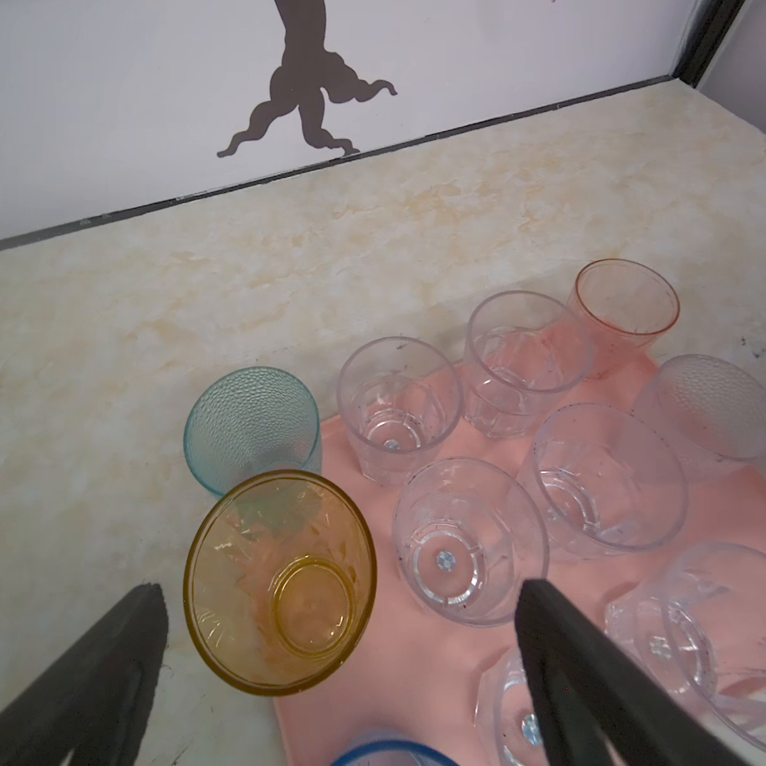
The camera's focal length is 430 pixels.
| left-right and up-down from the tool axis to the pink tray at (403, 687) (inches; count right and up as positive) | (+1.8, -8.2) |
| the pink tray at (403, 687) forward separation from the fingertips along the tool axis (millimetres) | 96 |
